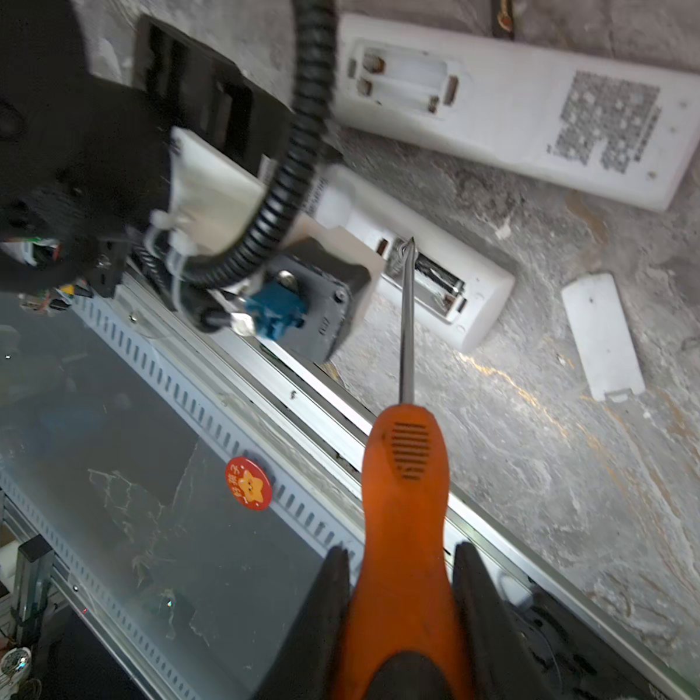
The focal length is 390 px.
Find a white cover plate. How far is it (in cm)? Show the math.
Position in the image: (602, 336)
Edge pixels: (584, 275), (621, 401)
Size in the image = √((621 − 584)² + (401 − 275)²) = 131 px
Physical size ≈ 6.4 cm
Distance = focal length × physical size / size in the image = 390 × 6.4 / 131 = 19.1 cm
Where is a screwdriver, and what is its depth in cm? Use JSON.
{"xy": [406, 473], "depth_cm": 9.1}
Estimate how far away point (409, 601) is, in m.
0.071
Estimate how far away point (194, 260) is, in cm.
11.9
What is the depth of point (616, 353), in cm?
19.9
